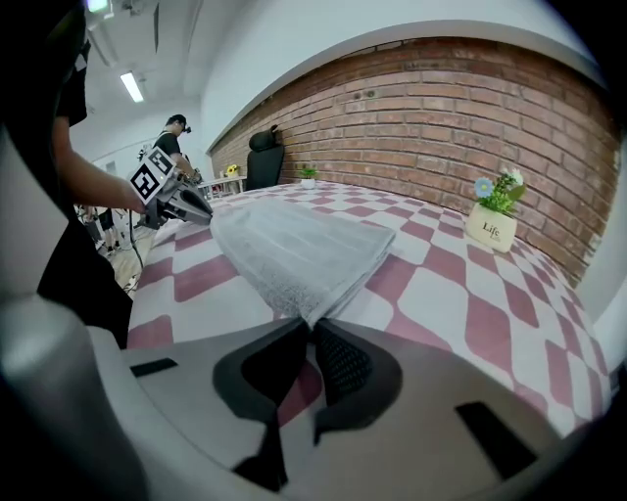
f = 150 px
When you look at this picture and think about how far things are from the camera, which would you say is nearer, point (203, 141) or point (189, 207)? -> The nearer one is point (189, 207).
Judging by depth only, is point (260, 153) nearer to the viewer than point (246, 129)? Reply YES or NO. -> YES.
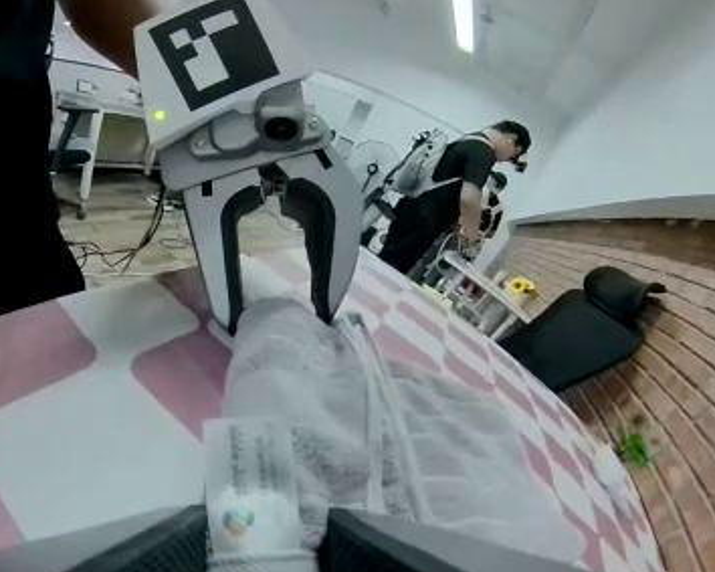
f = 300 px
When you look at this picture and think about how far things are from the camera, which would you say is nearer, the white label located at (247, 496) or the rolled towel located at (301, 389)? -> The nearer one is the white label.
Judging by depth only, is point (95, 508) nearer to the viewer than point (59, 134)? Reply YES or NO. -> YES.
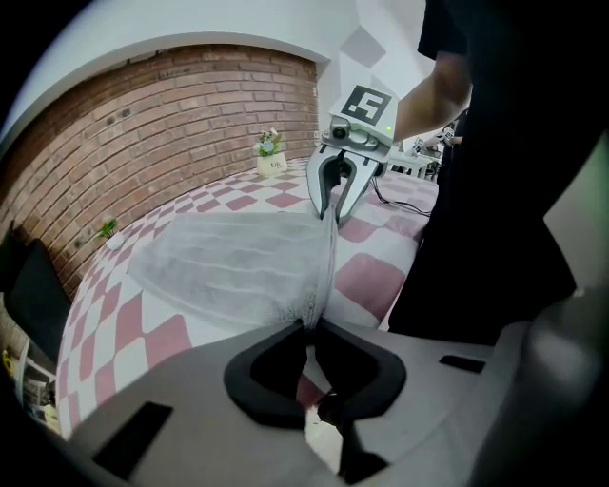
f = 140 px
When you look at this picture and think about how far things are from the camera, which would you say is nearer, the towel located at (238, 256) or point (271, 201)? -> The nearer one is the towel located at (238, 256).
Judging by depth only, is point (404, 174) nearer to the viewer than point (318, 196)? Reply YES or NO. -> NO.
